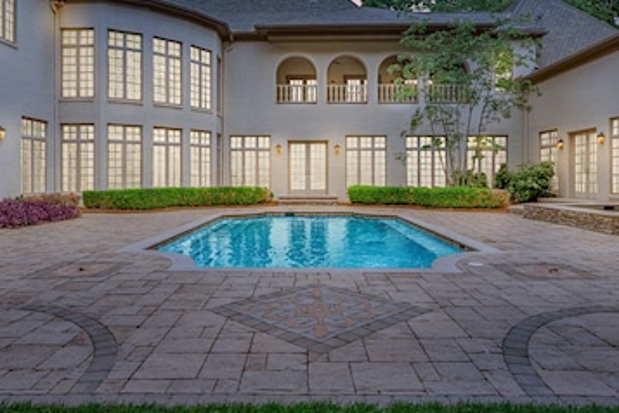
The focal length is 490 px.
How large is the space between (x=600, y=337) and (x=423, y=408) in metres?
2.02

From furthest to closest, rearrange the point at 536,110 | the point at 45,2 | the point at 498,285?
1. the point at 536,110
2. the point at 45,2
3. the point at 498,285

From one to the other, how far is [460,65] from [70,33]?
518 inches

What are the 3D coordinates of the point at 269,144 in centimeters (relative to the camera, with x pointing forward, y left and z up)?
(1849, 154, 239)

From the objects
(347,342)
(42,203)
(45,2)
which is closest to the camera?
(347,342)

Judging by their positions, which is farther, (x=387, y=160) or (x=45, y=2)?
(x=387, y=160)

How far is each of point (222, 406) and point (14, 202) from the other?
10.8 metres

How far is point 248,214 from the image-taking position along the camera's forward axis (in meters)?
13.9

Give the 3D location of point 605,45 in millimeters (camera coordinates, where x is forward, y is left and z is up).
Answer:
(13336, -8157, 4438)

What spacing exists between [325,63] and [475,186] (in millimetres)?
7109

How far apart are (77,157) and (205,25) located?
631 centimetres

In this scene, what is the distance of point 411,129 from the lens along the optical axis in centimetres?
1765

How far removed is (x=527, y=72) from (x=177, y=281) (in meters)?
16.7

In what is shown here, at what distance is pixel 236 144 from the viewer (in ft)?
61.0

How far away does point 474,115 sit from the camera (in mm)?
18007

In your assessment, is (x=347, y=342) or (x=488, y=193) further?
(x=488, y=193)

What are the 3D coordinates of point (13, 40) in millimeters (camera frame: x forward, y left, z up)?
(13225, 8276, 4634)

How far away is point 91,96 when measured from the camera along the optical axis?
1493 cm

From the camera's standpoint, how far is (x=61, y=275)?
5.80 meters

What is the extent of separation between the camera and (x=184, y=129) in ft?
54.3

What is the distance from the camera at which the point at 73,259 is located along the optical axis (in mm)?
6823

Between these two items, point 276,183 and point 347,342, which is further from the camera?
point 276,183

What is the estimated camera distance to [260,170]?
18.6m
